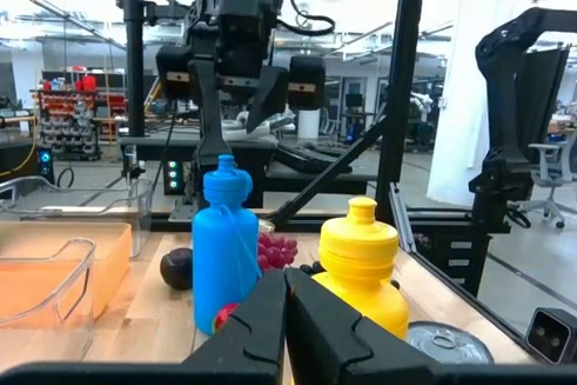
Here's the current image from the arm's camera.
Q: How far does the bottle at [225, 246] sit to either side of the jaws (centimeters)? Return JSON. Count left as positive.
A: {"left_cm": 3.6}
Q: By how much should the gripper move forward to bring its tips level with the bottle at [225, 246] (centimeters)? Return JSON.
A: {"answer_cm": 25.4}
